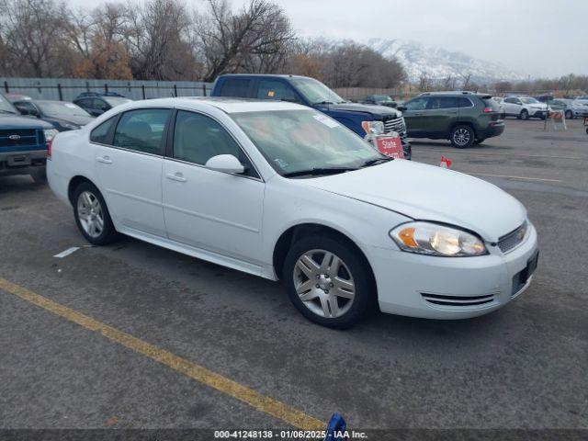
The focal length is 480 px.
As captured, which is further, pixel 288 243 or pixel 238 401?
pixel 288 243

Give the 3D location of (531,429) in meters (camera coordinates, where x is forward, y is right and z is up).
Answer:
(2.53, 1.25, -1.10)

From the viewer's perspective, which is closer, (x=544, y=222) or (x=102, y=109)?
(x=544, y=222)

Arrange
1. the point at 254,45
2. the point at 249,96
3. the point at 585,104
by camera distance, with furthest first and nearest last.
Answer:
the point at 254,45 > the point at 585,104 > the point at 249,96

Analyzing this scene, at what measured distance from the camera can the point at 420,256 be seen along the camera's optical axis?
3039 millimetres

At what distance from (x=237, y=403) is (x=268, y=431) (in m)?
0.29

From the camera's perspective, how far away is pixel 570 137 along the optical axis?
1998 cm

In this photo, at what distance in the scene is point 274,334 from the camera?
11.4ft

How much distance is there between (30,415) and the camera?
2.61m

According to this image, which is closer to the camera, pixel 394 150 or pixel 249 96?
pixel 394 150

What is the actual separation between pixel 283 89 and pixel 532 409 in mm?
8085

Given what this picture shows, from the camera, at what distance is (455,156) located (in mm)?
13320

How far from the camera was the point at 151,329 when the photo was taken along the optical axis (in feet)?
11.6

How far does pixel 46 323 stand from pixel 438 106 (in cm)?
1445

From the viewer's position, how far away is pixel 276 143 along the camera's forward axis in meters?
3.98

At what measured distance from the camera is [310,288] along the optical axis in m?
3.53

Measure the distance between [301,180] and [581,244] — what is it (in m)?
3.72

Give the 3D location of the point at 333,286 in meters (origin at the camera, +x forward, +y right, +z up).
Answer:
(3.40, 0.28, -0.46)

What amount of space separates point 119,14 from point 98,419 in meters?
51.3

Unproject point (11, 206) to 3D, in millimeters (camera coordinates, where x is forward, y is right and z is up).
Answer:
(7188, -4216, 213)

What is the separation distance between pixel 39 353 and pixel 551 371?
3.32 m

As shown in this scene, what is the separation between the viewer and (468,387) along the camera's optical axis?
2877 millimetres

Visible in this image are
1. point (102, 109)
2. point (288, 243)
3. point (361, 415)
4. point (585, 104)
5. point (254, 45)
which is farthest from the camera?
point (254, 45)
